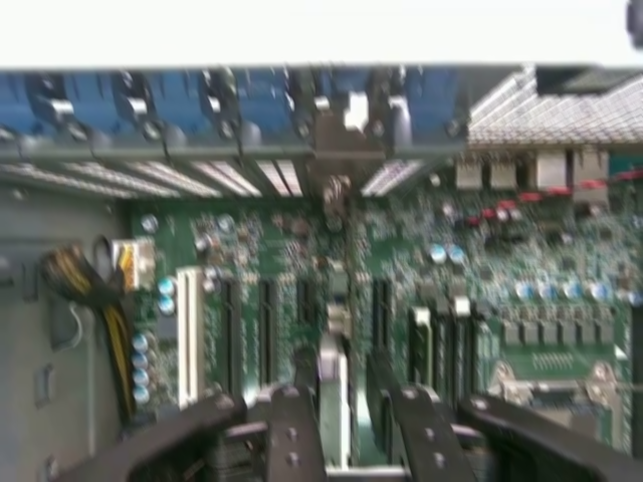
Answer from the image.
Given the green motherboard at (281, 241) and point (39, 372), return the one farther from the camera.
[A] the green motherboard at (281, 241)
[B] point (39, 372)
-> [A] the green motherboard at (281, 241)
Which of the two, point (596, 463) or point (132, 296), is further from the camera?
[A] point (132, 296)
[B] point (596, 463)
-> [A] point (132, 296)
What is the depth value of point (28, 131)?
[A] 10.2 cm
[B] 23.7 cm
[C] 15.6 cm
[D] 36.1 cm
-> [A] 10.2 cm
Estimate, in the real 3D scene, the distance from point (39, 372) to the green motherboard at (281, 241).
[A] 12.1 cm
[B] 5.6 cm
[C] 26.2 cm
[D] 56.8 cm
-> [A] 12.1 cm
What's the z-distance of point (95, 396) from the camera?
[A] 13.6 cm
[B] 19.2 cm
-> [B] 19.2 cm
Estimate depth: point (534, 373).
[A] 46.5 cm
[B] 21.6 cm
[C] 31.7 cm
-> [B] 21.6 cm
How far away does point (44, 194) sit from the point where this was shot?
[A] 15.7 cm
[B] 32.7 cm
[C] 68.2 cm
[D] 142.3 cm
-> [A] 15.7 cm
